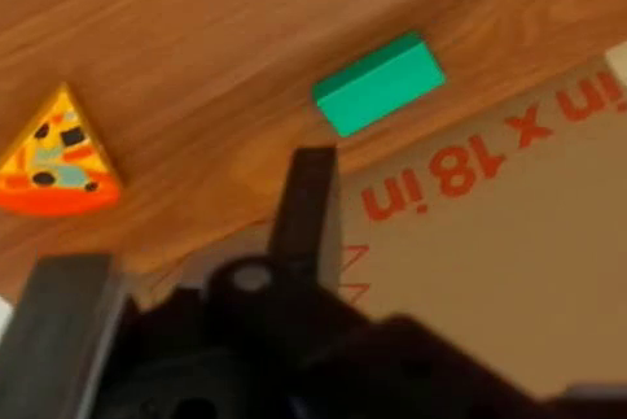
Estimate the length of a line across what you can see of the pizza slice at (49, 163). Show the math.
Physical size ≈ 5.1 cm
Opposite edges: (18, 138), (101, 207)
Size in pixels = √((101 - 18)² + (207 - 138)²) = 108 px
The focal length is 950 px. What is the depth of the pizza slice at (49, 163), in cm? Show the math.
Depth = focal length × physical size / size in pixels = 950 × 5.1 / 108 = 44.9 cm
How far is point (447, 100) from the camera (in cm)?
49.1
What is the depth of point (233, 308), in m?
0.111
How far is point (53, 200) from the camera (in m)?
0.446
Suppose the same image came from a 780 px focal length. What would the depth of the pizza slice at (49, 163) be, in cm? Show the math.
Depth = focal length × physical size / size in pixels = 780 × 5.1 / 108 = 36.8 cm
